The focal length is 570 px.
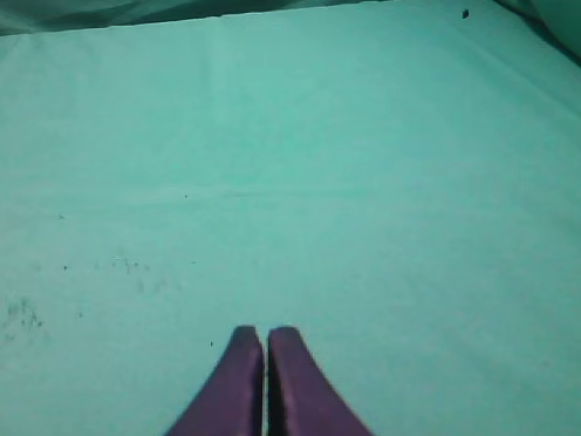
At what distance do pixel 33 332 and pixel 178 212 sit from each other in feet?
0.365

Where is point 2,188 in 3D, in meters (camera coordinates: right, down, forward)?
(-0.204, -0.021, 0.401)

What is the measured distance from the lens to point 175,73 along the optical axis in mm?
521

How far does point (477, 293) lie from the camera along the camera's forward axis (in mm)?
301

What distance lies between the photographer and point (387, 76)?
48.7cm

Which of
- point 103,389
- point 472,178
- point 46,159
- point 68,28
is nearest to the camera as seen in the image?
point 103,389

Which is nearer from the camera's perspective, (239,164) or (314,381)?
(314,381)

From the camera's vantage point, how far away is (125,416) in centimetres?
25.8

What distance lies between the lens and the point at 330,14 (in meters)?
0.598

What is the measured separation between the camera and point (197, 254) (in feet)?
1.097

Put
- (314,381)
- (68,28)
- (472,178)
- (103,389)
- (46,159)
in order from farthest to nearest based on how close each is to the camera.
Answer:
(68,28)
(46,159)
(472,178)
(103,389)
(314,381)

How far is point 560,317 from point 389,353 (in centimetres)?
8.6

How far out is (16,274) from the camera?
0.333 metres

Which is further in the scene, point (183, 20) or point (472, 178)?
point (183, 20)

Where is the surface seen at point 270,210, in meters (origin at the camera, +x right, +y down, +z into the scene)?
(-0.013, -0.005, 0.362)

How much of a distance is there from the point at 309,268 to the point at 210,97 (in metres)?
0.220

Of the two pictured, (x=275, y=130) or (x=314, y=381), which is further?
(x=275, y=130)

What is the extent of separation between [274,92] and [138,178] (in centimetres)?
14.6

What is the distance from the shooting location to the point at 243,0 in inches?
25.17

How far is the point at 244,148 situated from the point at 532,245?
7.94 inches

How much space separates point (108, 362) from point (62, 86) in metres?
0.330

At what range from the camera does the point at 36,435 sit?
25.4cm

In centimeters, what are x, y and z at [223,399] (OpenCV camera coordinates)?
(-1.0, 2.7, 8.6)
